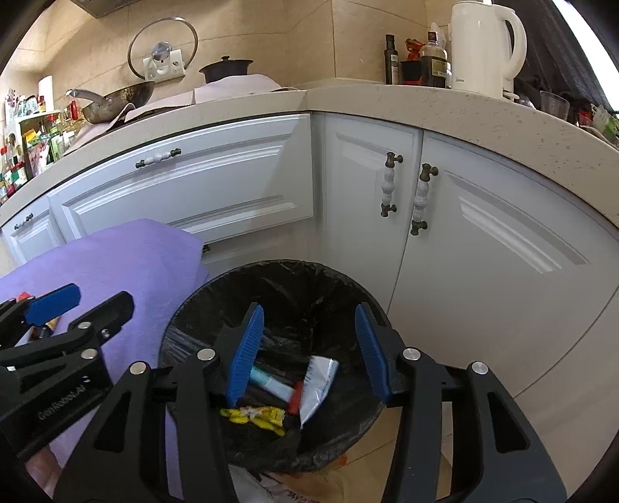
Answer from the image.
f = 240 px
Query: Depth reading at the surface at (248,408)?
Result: The surface at (248,408) sits about 24.0 centimeters away.
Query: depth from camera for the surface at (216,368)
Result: Roughly 7.0 centimeters.
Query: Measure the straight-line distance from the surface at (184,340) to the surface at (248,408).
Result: Just about 11.7 centimeters.
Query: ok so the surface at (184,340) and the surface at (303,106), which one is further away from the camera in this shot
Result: The surface at (303,106) is further away.
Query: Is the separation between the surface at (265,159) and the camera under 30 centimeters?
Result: no
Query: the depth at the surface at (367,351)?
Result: About 9.0 centimeters.
